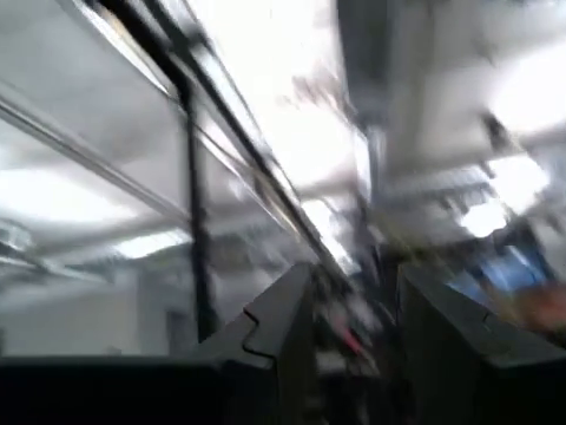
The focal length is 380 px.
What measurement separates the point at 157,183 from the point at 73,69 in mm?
878

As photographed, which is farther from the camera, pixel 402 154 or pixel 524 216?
pixel 524 216

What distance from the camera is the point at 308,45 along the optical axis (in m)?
1.659

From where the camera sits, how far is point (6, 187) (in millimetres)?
2253

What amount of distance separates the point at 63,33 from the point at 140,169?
2.904 ft

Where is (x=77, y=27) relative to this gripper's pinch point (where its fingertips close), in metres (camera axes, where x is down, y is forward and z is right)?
(-0.734, 1.427, -0.813)

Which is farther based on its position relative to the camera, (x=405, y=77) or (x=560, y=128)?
(x=560, y=128)

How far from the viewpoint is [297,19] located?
1550mm

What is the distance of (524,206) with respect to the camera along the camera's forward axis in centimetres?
291.3

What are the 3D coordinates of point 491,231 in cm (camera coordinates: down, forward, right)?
(15.5, 291.8, 165.8)

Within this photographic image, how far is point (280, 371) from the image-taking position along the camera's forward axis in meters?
0.061

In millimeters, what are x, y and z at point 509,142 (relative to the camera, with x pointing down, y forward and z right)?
(-462, 2397, 1492)

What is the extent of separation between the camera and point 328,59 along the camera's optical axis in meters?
1.734

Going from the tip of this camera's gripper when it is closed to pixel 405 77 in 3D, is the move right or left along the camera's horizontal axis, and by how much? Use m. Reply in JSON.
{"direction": "right", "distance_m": 0.590}

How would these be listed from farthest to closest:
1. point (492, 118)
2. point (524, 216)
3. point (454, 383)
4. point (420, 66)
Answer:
1. point (524, 216)
2. point (492, 118)
3. point (420, 66)
4. point (454, 383)

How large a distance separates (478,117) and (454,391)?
244.4 centimetres

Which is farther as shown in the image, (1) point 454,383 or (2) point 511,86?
(2) point 511,86

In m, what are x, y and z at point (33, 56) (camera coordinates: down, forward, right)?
(-0.630, 1.610, -1.002)

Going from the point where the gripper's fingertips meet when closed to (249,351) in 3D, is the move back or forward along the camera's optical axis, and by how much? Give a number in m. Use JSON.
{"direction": "back", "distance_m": 0.048}

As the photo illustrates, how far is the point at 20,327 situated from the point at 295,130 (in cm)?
289.6

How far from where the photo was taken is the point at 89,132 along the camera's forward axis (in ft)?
6.579

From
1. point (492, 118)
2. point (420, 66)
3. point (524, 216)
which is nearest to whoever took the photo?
point (420, 66)

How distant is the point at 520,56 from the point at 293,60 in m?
1.153

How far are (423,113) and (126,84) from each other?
153.1 cm

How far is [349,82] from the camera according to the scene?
1857mm

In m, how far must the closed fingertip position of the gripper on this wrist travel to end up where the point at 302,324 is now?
0.032

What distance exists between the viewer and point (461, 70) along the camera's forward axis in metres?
1.854
